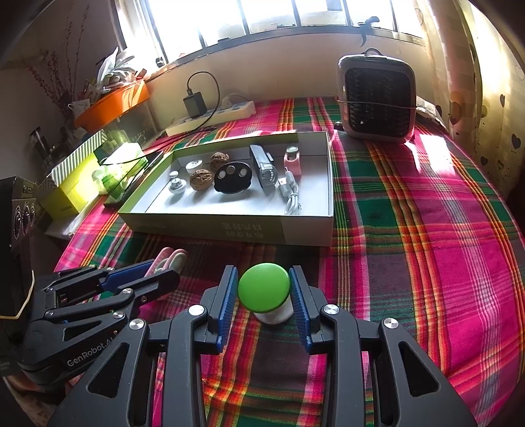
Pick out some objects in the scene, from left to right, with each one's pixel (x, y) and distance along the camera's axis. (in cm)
1. orange plastic basin: [112, 106]; 38.1 cm
2. white plastic knob: [177, 185]; 25.3 cm
3. black power adapter: [195, 106]; 45.6 cm
4. brown walnut: [201, 179]; 24.1 cm
5. brown walnut: [218, 159]; 25.5 cm
6. black oval object: [232, 177]; 23.1 cm
7. white power strip: [244, 110]; 42.5 cm
8. shallow cardboard box: [274, 143]; 25.5 cm
9. white cable: [288, 187]; 20.6 cm
10. pink small bottle: [291, 162]; 21.9 cm
11. black portable heater: [377, 95]; 20.0 cm

